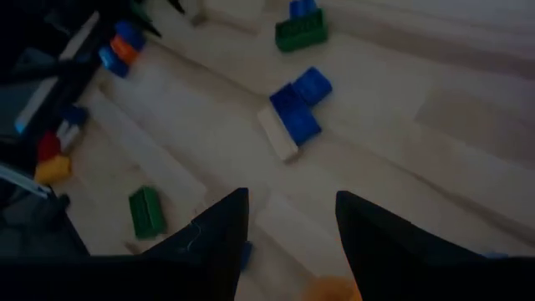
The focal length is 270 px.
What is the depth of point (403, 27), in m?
0.302
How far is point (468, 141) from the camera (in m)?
0.242
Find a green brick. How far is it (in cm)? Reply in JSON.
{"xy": [299, 33], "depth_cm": 33.5}
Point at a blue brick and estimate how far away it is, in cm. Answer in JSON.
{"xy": [294, 112], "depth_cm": 30.4}
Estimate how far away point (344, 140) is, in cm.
29.2
